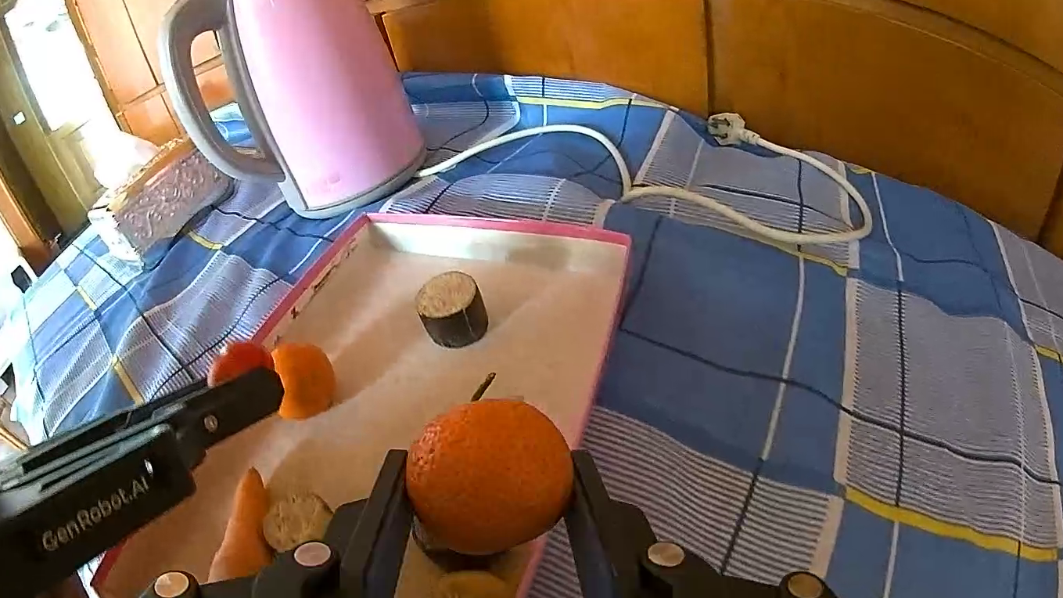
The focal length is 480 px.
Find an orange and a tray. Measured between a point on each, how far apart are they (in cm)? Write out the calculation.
Orange: pixel (490, 473), depth ≈ 9.4 cm
Tray: pixel (551, 283), depth ≈ 27.4 cm
Gap across the image ≈ 6.7 cm
Depth gap = 27.4 − 9.4 = 18.0 cm
Total distance = √(gap across the image² + depth gap²) = √(6.7² + 18.0²) = 19.2 cm
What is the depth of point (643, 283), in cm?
26.3
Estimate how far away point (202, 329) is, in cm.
31.6
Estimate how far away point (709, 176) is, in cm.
31.7
